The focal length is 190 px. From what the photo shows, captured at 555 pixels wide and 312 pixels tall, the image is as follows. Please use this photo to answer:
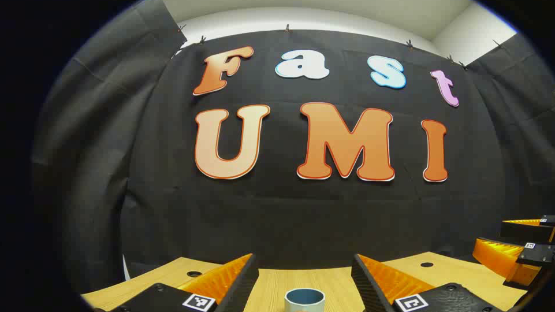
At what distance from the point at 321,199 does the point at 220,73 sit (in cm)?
76.7

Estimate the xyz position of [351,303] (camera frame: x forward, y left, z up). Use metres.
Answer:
(0.293, -0.174, -0.421)

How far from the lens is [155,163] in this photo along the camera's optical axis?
71.4 centimetres

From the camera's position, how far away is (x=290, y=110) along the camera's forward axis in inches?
27.35

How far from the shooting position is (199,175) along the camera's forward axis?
2.239ft

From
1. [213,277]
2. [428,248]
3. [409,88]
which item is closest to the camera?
[213,277]

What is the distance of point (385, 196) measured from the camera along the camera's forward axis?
602 millimetres

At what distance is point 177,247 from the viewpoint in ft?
2.100

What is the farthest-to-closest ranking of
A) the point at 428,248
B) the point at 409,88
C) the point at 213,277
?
1. the point at 409,88
2. the point at 428,248
3. the point at 213,277

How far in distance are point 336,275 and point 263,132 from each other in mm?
647

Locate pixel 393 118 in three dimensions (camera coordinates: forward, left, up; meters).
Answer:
(0.653, -0.477, 0.195)

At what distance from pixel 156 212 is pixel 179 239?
0.577ft

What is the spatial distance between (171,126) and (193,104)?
0.149 metres

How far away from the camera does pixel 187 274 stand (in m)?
0.460

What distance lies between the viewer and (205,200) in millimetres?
663

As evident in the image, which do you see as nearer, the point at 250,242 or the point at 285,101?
the point at 250,242

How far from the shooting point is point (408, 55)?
0.710m

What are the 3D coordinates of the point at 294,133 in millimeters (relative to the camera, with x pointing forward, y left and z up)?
(675, -60, 96)

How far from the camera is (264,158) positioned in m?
0.668

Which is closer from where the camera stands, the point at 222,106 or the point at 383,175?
the point at 383,175

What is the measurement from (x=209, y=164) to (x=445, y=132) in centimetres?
109.0

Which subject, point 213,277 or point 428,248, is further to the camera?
point 428,248

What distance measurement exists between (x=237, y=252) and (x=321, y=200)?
404 millimetres
